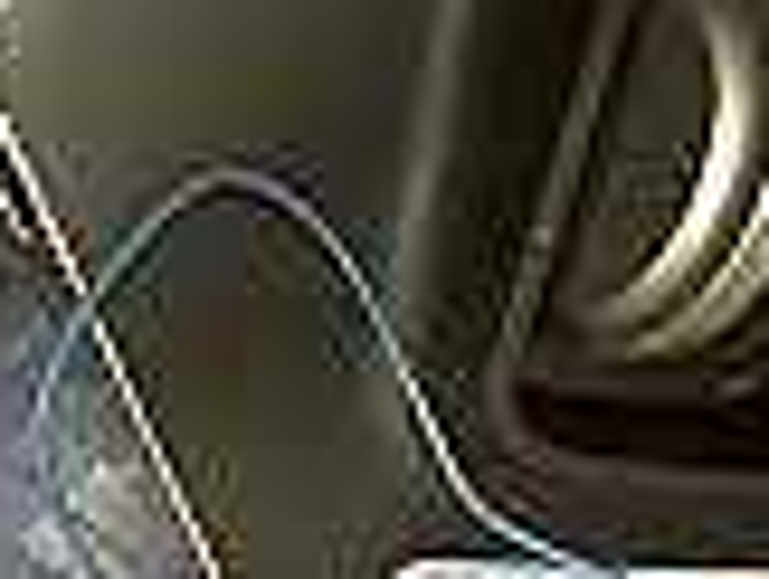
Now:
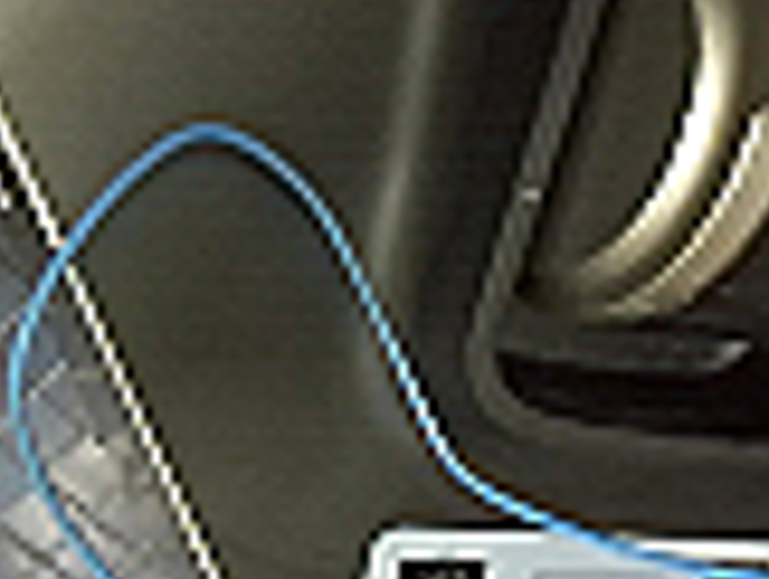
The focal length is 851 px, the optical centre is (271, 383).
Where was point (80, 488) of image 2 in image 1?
[89, 508]
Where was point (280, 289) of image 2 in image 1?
[298, 328]
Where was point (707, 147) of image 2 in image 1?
[725, 193]
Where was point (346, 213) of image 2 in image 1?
[365, 254]
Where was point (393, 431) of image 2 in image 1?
[413, 469]
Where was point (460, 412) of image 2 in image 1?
[479, 450]
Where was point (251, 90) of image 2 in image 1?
[270, 132]
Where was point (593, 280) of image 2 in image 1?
[613, 318]
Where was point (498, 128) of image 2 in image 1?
[515, 168]
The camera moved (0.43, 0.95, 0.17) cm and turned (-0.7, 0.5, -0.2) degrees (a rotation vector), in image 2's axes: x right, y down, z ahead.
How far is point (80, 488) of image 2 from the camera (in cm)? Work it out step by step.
In image 1: (89, 508)
Lens distortion: small
With the camera's turn undone = (89, 508) rotated by (0.7, -0.5, 0.2) degrees = (81, 497)
Shift in y = 497 - 488 = 9 px, too small to triangulate
Estimated depth ≈ 65.9 cm
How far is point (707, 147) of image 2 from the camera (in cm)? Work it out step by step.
In image 1: (725, 193)
Lens distortion: small
With the camera's turn undone = (725, 193) rotated by (0.7, -0.5, 0.2) degrees = (717, 185)
Shift in y = 185 - 147 = 38 px
Pixels from centre = 185 - 383 = -198 px
Depth = (focal length * move down - pixels from centre * move ahead) / shift = (851 * 0.95 - (-198) * 0.17) / 38 = (808.45 - (-33.66)) / 38 = 842.11 / 38 = 22.2 cm
